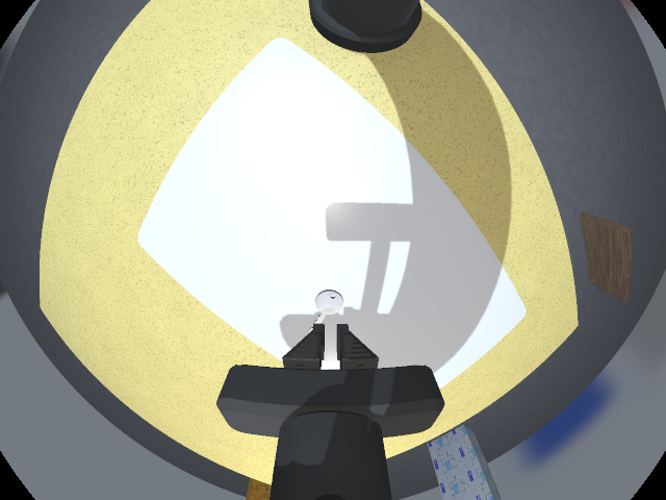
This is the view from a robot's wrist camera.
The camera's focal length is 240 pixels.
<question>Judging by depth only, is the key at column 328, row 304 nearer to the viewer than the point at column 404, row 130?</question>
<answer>no</answer>
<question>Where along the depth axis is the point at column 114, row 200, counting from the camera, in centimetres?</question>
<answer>The point at column 114, row 200 sits about 17.9 cm away.</answer>
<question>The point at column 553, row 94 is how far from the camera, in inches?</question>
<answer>Maybe 27.7 in.</answer>
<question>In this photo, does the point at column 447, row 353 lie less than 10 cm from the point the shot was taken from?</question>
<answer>no</answer>
